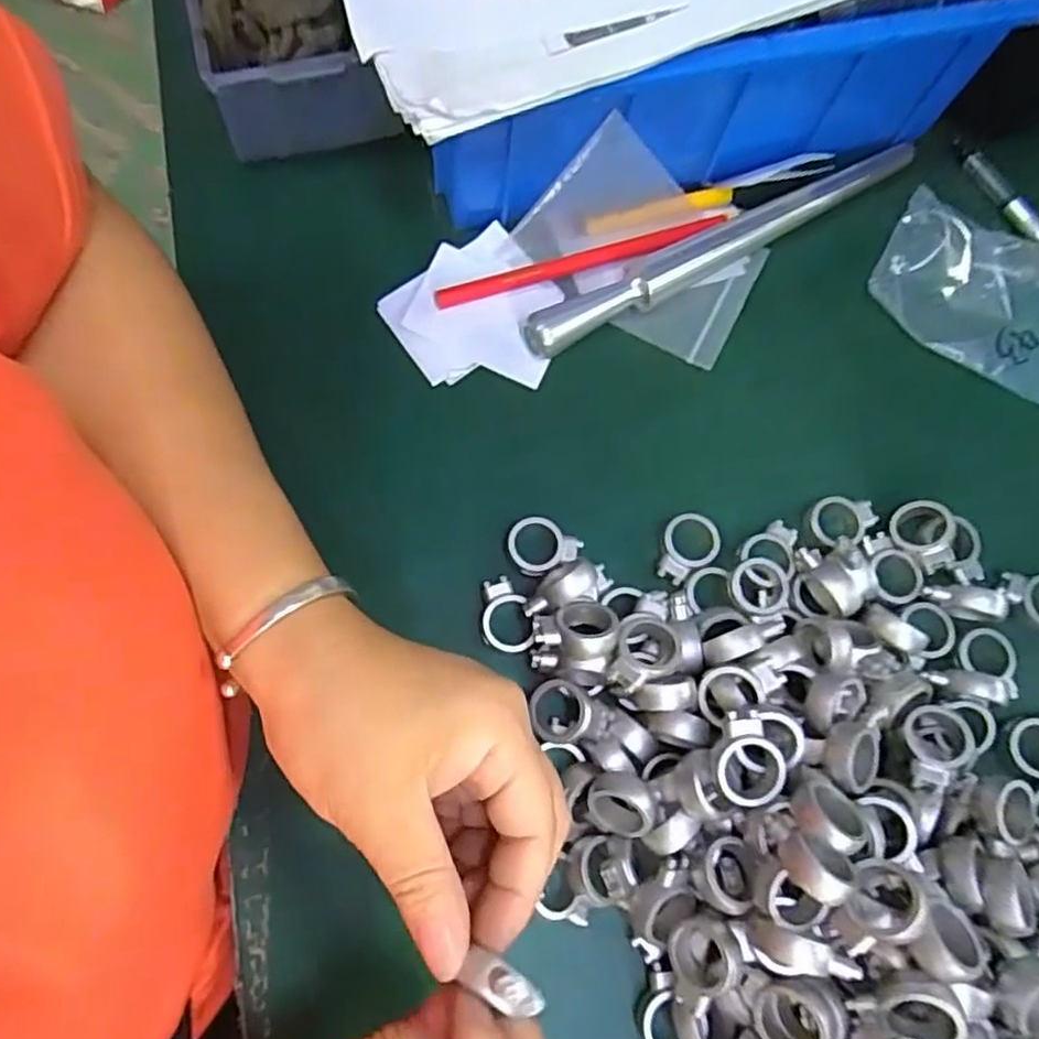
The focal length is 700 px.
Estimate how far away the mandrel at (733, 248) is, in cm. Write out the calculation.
Endpoints: (528, 345), (913, 148)
True size ~ 21.8 cm
Size in the image = sqrt((913 - 528)**2 + (345 - 148)**2) = 432 px
Distance from the camera = focal length * true size / size in the image = 700 * 21.8 / 432 = 35.3 cm
